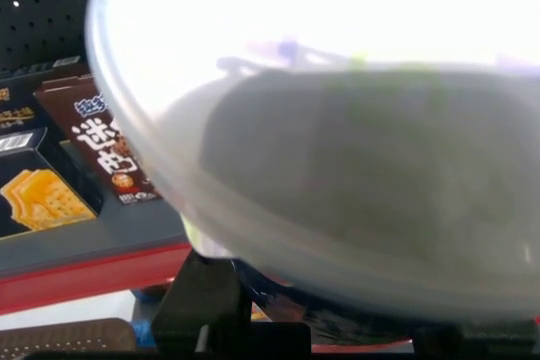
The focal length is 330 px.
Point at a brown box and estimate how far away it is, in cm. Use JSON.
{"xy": [70, 99], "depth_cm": 27.0}
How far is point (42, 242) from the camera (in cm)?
34.4
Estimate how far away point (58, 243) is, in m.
0.342
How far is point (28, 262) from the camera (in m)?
0.329
